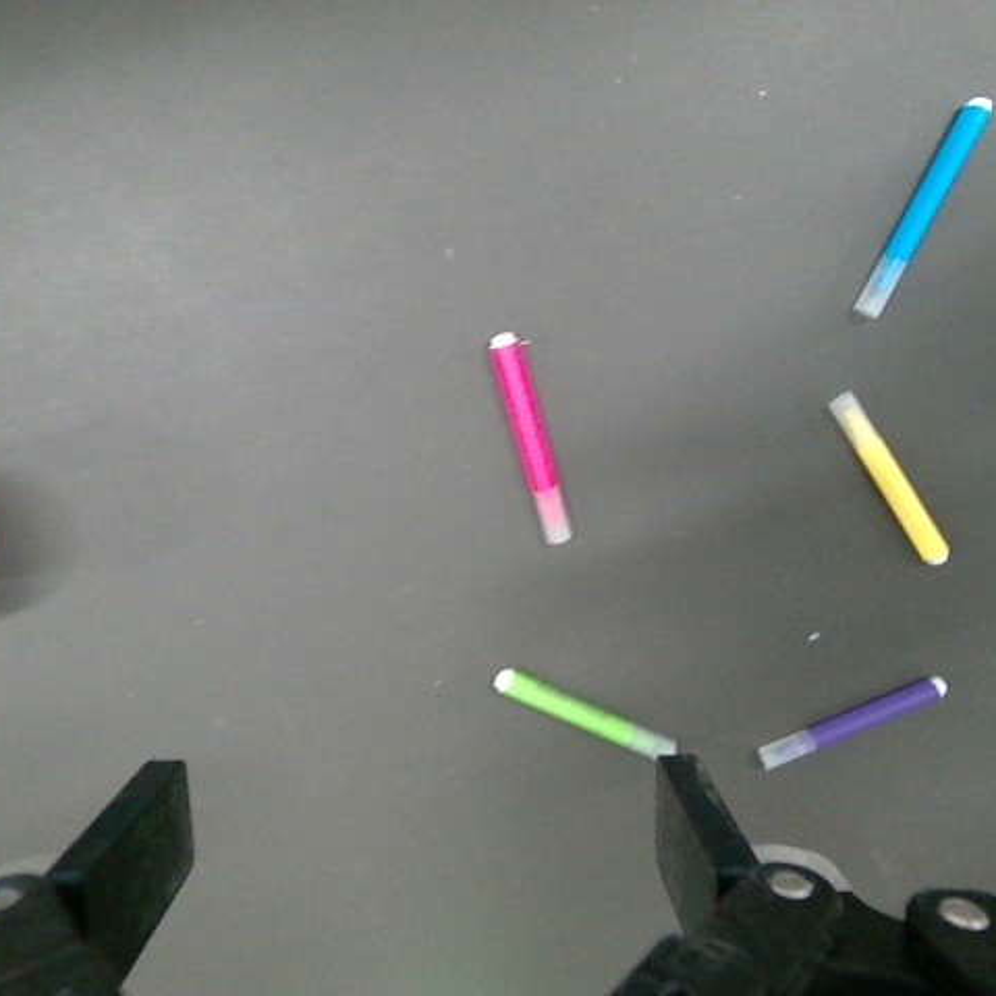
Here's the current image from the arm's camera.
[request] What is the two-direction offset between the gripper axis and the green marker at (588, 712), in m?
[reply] 0.083 to the right and 0.107 down
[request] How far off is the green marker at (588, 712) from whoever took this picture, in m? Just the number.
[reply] 0.536
